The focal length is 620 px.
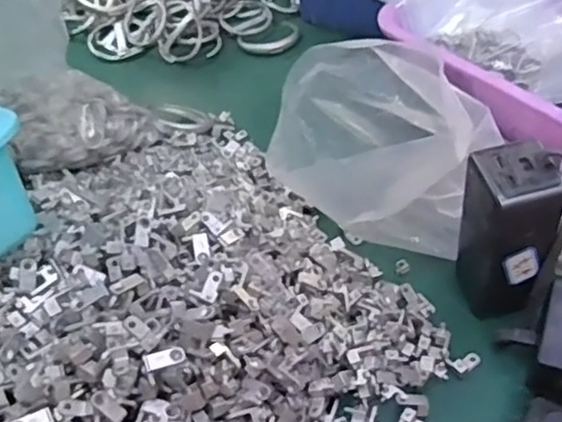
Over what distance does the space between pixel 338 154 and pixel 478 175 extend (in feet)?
0.503

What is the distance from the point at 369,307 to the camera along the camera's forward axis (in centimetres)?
46.6

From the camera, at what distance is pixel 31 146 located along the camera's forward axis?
56.5cm

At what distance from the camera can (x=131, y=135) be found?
2.002 feet

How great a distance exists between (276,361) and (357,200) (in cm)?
15.0

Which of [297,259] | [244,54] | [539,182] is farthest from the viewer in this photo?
[244,54]

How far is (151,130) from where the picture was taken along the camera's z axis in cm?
63.9

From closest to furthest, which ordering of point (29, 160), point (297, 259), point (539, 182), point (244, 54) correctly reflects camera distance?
point (539, 182)
point (297, 259)
point (29, 160)
point (244, 54)

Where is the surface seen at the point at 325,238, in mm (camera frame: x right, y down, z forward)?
(39, 24, 530)

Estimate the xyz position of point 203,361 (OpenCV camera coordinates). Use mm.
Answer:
(-48, 95, 391)

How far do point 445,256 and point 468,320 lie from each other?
0.055 m

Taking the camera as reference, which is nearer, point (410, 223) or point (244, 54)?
point (410, 223)

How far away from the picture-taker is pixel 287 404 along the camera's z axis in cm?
39.9

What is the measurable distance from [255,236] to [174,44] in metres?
0.339

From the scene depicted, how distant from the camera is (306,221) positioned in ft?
1.749

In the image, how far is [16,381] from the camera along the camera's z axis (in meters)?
0.376

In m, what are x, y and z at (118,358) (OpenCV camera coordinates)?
(-0.095, 0.088, 0.376)

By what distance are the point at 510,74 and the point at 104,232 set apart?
374 mm

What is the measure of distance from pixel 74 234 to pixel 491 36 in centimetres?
42.3

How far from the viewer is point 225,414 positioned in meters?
0.388

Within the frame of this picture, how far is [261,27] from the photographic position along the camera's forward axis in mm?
760

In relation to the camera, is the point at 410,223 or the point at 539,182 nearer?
the point at 539,182
